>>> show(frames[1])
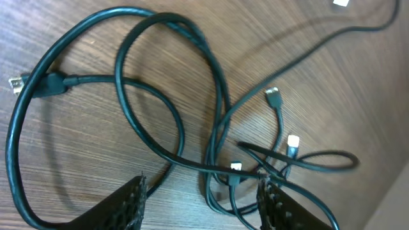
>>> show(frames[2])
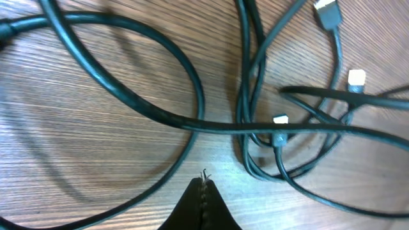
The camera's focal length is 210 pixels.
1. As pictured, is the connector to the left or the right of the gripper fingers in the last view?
right
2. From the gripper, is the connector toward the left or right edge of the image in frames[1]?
right
